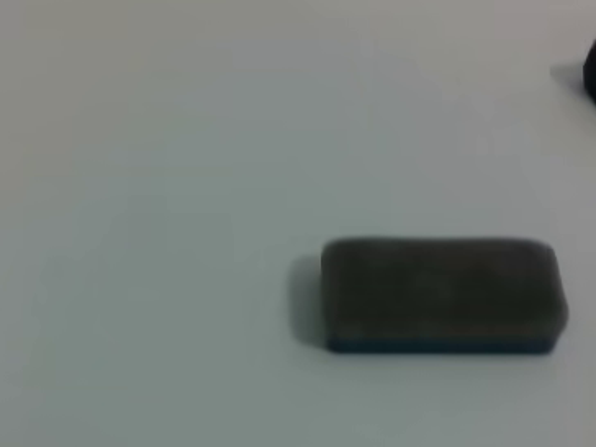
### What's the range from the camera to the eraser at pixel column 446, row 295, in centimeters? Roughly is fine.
46

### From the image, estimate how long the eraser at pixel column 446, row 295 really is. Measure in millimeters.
112

